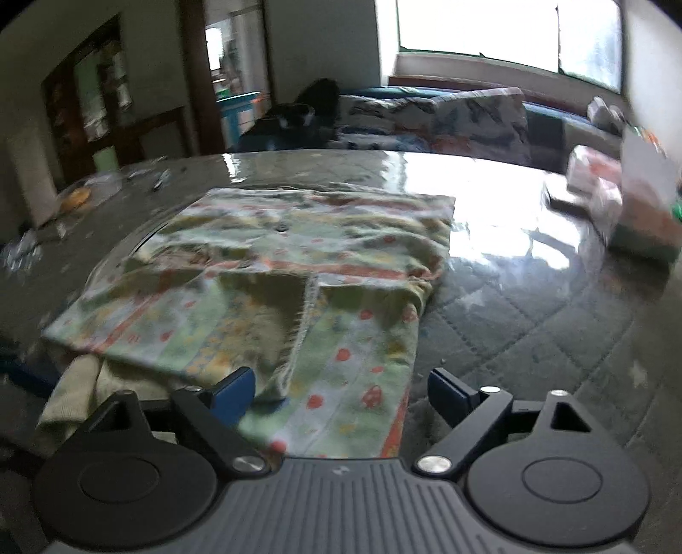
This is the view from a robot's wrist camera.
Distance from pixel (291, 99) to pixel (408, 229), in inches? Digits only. 85.9
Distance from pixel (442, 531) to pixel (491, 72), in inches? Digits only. 111.0
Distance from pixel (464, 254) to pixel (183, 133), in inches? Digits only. 116.8
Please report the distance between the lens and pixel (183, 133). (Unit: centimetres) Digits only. 235.4
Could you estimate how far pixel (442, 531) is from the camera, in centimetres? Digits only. 3.5
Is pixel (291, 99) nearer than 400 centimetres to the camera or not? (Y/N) Y.
